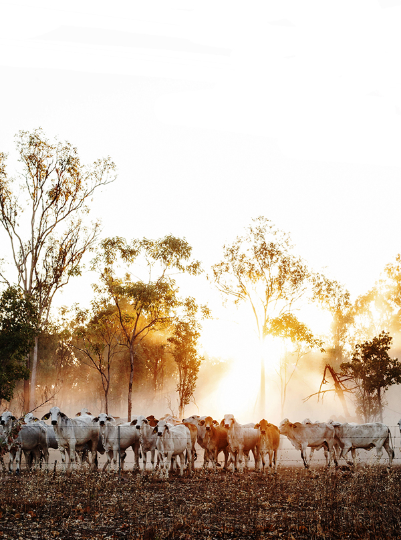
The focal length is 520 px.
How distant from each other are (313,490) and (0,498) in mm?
7643

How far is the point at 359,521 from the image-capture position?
9164mm

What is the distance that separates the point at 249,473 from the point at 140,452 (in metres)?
4.71

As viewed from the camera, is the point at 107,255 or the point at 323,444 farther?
the point at 107,255

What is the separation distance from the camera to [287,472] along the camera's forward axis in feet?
59.2

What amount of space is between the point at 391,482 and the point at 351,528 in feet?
20.2

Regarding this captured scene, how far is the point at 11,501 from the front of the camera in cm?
1127

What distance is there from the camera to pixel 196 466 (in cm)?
2569

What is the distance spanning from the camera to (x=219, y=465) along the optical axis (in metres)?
20.0

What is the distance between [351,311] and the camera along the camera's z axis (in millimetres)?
50125

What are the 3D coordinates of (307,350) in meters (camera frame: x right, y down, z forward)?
(11.58, 8.79, 56.16)

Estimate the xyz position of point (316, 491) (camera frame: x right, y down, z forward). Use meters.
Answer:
(2.92, 5.59, 13.02)

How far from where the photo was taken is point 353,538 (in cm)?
846

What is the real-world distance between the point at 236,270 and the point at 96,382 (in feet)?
111

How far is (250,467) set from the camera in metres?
22.5

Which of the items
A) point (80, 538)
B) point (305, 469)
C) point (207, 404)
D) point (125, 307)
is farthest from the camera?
point (207, 404)

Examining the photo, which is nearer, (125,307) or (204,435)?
(204,435)

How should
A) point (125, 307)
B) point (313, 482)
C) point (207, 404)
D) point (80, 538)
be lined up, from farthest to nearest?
point (207, 404), point (125, 307), point (313, 482), point (80, 538)

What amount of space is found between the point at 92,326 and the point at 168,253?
22.0ft

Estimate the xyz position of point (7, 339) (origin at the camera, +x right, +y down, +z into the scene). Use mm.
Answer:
(-8844, 3177, 23625)

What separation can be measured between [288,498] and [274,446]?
27.1 ft

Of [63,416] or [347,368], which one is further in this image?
[347,368]

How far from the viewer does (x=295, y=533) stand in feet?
29.3
